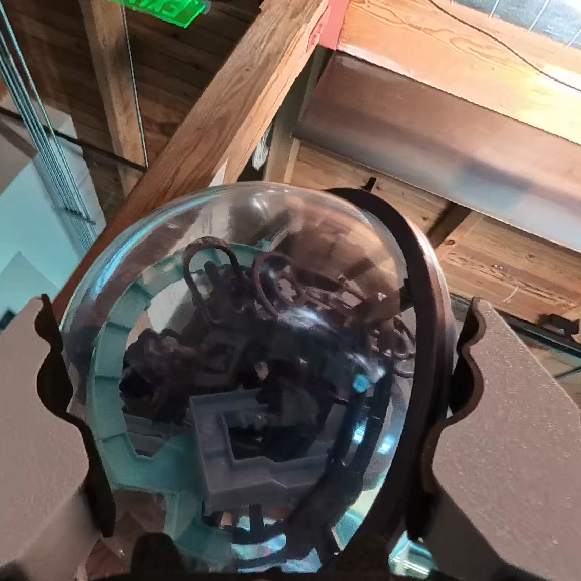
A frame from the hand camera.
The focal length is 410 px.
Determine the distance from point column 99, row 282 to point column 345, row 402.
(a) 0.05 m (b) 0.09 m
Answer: b
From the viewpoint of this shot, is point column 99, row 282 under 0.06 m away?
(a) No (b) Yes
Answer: a
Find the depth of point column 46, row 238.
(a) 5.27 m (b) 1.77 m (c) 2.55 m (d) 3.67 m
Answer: d
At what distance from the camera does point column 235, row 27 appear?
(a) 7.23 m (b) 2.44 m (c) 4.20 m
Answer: b
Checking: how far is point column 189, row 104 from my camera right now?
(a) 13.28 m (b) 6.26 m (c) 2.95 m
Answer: c
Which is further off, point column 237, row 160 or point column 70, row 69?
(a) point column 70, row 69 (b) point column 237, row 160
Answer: a
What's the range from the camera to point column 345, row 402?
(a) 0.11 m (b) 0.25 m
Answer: a
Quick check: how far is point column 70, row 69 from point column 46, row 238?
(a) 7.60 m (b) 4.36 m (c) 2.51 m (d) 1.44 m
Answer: d
